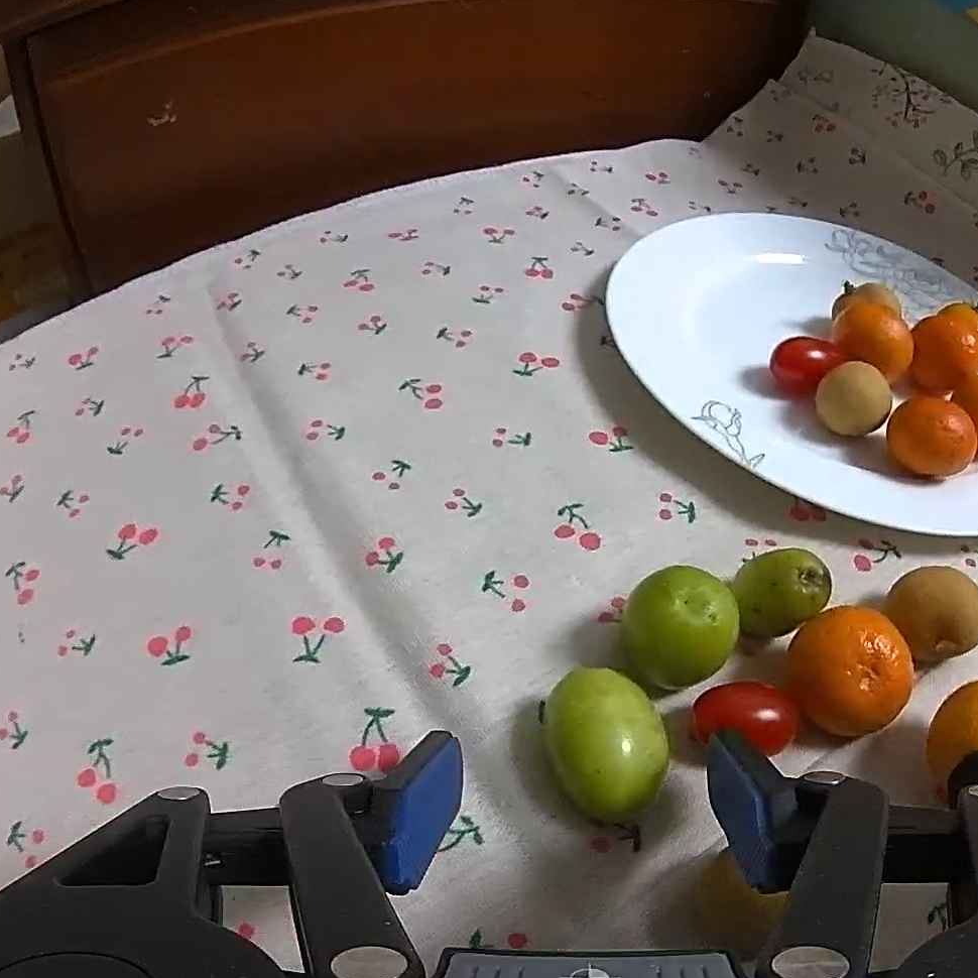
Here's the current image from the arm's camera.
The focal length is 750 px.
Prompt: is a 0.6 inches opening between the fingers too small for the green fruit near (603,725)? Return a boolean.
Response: True

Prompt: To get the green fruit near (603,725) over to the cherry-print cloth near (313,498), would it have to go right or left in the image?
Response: Left.

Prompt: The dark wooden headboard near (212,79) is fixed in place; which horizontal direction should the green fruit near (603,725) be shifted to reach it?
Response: Left.

